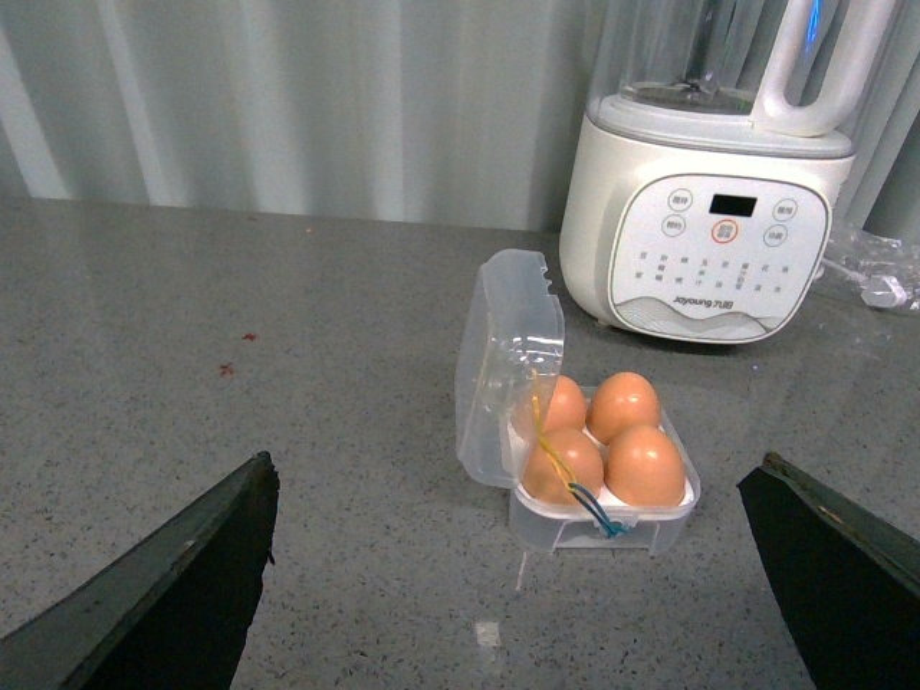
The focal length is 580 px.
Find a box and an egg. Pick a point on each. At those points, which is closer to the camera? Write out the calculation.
Box: at (512, 344), depth ≈ 24.7 cm
Egg: at (643, 473), depth ≈ 28.3 cm
Comparison: 24.7 < 28.3
Answer: box
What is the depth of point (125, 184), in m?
0.719
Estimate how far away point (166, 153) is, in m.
0.689
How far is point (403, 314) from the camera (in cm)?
51.6
